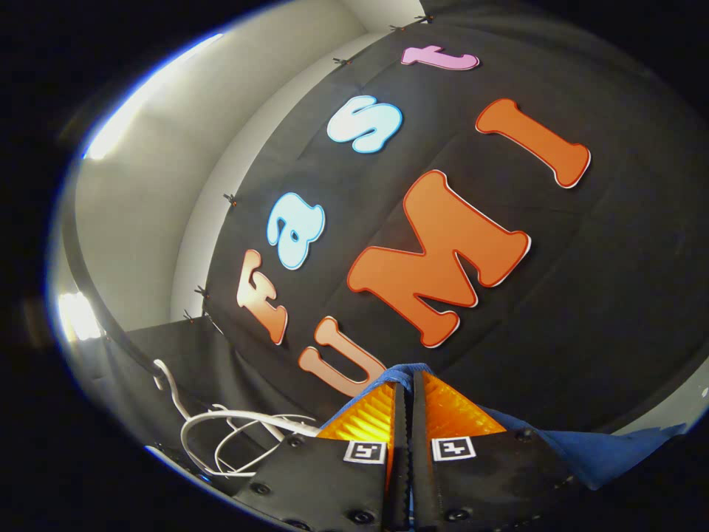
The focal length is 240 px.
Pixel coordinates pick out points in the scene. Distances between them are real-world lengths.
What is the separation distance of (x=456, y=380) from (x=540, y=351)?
24.5cm

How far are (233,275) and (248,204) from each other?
0.343 metres

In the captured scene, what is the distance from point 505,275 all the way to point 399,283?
25.5 cm

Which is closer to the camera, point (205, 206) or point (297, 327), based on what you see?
point (297, 327)

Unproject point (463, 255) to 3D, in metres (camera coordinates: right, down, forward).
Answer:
(0.242, -0.029, 0.493)

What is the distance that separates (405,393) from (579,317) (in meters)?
0.558

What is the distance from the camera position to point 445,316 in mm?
520

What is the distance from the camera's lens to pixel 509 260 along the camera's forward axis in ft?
1.454

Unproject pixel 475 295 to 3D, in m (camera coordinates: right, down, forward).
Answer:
(0.270, 0.077, 0.483)

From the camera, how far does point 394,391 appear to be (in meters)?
0.116

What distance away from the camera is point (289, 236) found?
0.768m

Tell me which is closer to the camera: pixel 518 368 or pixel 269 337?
pixel 518 368

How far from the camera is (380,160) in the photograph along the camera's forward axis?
0.583m

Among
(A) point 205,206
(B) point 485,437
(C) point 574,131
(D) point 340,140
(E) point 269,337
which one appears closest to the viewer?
(B) point 485,437

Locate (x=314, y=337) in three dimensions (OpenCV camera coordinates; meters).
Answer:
(-0.135, 0.256, 0.732)

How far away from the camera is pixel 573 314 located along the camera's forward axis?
371 mm

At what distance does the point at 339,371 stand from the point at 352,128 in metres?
0.858

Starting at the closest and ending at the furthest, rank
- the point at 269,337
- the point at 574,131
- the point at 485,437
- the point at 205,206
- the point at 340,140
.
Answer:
the point at 485,437 < the point at 574,131 < the point at 340,140 < the point at 269,337 < the point at 205,206

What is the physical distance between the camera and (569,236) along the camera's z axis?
362 mm

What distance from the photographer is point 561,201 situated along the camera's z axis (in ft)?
1.174

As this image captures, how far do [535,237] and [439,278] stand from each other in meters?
0.251

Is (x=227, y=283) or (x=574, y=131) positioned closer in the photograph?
(x=574, y=131)

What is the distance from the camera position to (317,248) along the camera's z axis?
0.705 meters
